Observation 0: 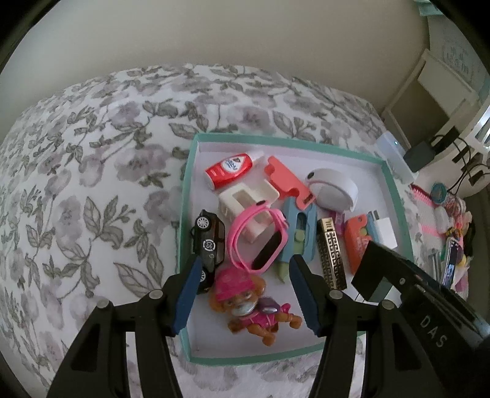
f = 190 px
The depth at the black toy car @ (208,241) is 6 inches.
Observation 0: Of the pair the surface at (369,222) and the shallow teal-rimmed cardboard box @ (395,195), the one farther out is the shallow teal-rimmed cardboard box @ (395,195).
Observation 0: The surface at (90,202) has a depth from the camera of 7 inches.
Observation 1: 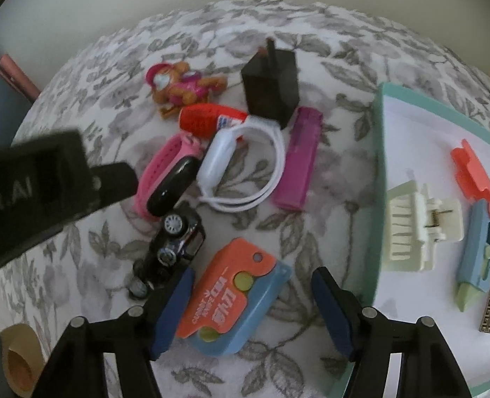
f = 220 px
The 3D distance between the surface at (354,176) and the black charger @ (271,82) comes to 3 inches.
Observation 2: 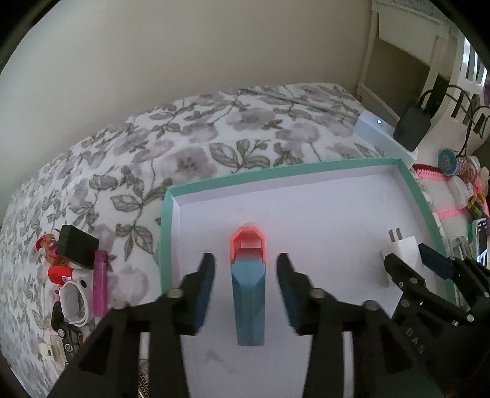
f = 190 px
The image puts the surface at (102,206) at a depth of 8 inches.
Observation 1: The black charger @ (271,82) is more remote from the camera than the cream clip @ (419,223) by 2 inches.
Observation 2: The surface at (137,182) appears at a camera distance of 9 inches.
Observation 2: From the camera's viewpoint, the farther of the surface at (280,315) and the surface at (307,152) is the surface at (307,152).
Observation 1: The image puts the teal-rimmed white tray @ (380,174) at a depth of 4 inches.
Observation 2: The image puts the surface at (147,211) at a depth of 8 inches.
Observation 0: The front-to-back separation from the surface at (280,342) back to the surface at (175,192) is 2 inches.
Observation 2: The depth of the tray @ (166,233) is 6 inches.
